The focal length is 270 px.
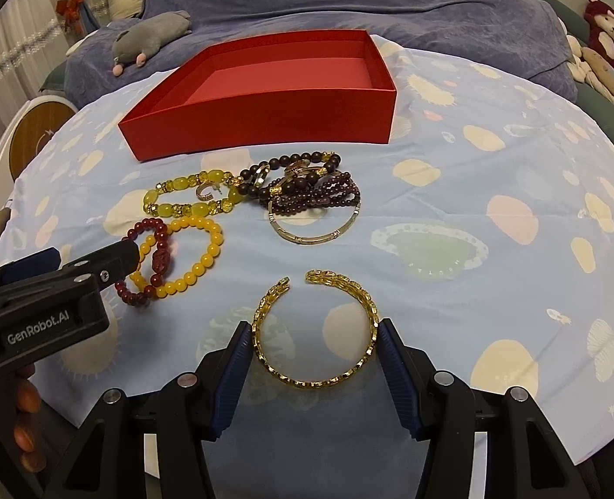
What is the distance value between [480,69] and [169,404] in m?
0.573

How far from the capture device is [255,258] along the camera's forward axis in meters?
0.153

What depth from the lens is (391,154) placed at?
19.2 centimetres

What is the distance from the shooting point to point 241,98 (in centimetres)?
17.3

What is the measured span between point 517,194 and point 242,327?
0.708 feet

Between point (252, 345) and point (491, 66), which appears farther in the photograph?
point (491, 66)

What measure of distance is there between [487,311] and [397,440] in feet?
0.269

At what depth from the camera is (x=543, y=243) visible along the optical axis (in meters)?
0.138

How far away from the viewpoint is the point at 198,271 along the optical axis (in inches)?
5.82

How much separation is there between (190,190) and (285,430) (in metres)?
0.176

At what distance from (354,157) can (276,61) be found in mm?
270

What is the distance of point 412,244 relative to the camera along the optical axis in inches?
5.83

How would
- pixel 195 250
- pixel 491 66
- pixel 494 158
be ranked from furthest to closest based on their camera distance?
pixel 491 66 → pixel 494 158 → pixel 195 250

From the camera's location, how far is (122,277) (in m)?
0.114

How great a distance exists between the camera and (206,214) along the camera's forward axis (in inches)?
6.91

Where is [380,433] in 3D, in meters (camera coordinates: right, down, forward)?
(0.032, 0.081, 0.097)

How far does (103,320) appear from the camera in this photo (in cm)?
7.0

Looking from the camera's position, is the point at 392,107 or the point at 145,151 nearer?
the point at 392,107

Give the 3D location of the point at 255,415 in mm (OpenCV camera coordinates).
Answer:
(-24, 76, 106)

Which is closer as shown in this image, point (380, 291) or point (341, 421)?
point (341, 421)

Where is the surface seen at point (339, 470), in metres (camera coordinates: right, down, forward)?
(0.014, 0.096, 0.089)

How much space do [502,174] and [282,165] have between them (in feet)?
0.593

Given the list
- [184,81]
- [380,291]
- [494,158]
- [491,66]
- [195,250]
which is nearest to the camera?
[380,291]
